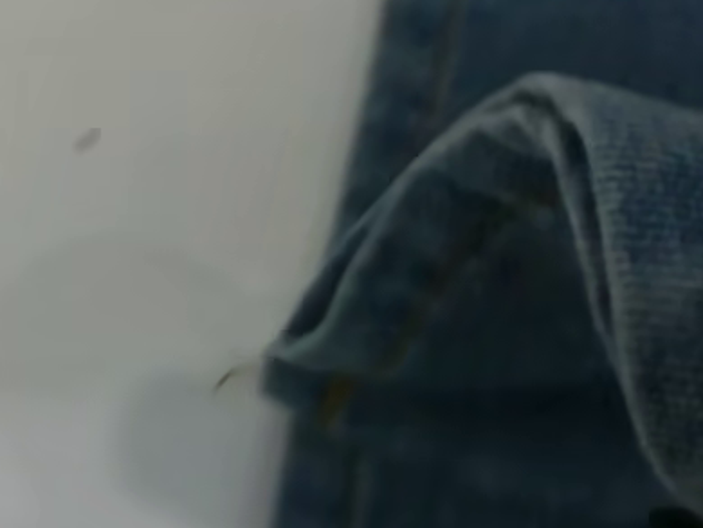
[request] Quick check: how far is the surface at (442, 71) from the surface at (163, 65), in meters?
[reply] Approx. 0.058 meters.
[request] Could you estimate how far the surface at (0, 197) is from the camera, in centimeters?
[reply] Approx. 21.7 centimeters.
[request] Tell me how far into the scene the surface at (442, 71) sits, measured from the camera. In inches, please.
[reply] Approx. 9.3 inches.
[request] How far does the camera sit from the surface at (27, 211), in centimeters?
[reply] Approx. 21.7 centimeters.
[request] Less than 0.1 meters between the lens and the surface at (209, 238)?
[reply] No.
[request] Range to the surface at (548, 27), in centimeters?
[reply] Approx. 24.0 centimeters.
